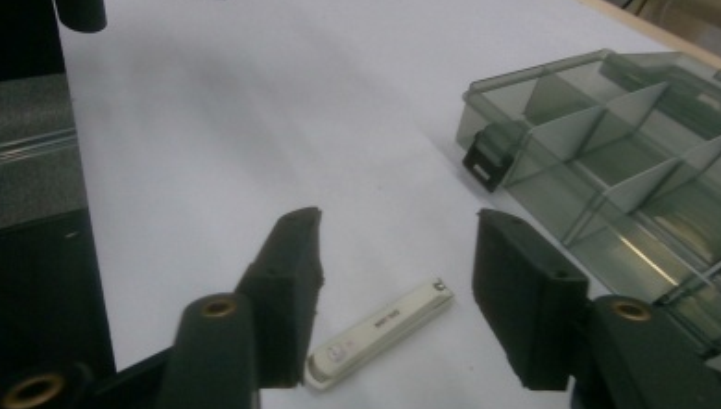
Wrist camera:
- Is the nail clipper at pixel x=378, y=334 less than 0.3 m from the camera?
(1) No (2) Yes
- (2) Yes
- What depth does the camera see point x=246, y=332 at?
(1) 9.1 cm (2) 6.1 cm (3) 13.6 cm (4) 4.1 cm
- (2) 6.1 cm
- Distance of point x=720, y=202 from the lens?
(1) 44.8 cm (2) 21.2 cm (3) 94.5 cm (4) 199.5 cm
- (2) 21.2 cm
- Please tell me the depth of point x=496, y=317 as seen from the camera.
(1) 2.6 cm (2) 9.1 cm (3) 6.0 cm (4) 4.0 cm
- (2) 9.1 cm
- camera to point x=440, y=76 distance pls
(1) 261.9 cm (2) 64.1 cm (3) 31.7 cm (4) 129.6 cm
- (3) 31.7 cm
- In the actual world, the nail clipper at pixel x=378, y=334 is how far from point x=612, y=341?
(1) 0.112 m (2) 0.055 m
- (1) 0.112 m
